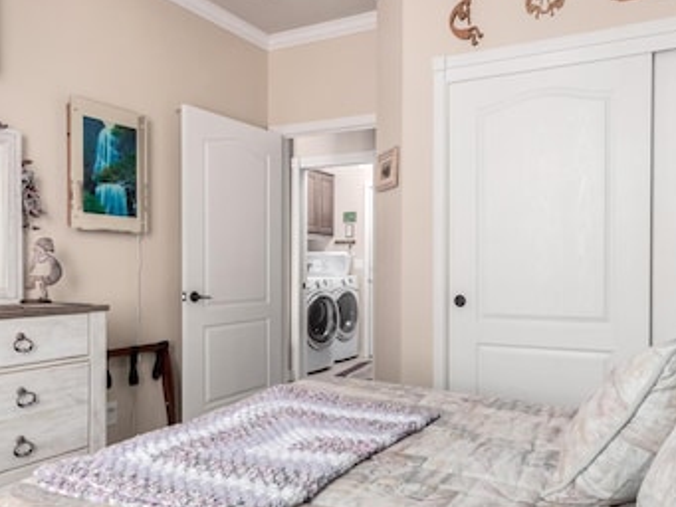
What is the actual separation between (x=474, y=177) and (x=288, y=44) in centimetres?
191

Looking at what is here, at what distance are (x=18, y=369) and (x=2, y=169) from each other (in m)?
0.92

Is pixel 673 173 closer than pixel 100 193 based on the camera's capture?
Yes

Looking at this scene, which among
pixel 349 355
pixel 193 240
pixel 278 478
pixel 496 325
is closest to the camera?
pixel 278 478

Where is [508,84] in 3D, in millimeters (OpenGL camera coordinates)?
(805, 794, -2534)

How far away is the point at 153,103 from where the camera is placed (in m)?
3.16

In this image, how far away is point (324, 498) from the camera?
0.99m

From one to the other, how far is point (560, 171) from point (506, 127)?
12.8 inches

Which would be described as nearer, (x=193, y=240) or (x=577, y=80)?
(x=577, y=80)

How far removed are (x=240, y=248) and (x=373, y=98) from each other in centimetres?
128

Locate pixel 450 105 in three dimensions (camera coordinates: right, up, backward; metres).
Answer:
(0.56, 0.72, -2.67)

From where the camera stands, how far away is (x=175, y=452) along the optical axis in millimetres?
1183

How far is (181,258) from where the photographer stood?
3279 millimetres

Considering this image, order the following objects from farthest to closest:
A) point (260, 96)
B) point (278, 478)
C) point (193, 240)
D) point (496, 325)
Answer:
1. point (260, 96)
2. point (193, 240)
3. point (496, 325)
4. point (278, 478)

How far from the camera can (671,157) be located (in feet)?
7.27

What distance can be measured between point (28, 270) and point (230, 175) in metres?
1.30

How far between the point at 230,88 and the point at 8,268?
1.81m

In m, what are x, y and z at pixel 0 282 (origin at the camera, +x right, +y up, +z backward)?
(-1.40, -0.12, -2.40)

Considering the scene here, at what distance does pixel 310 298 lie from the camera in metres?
5.15

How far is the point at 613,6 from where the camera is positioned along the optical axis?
2.30 m

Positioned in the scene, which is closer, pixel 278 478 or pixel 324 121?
pixel 278 478

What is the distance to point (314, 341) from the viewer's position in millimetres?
5238

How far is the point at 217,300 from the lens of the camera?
337 centimetres
